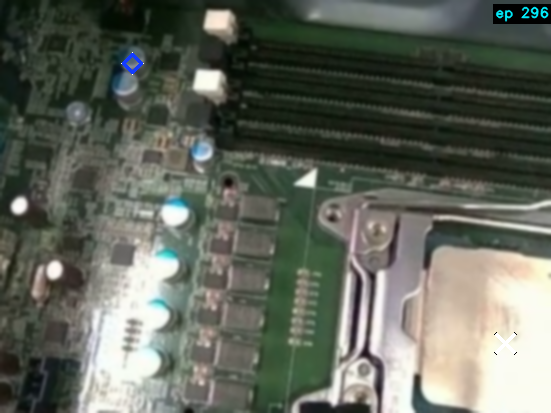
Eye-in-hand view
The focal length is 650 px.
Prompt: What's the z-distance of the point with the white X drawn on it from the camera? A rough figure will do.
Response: 0.17 m

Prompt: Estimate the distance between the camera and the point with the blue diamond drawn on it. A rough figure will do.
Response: 0.20 m

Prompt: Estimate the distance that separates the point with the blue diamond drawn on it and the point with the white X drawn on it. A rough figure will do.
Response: 0.13 m

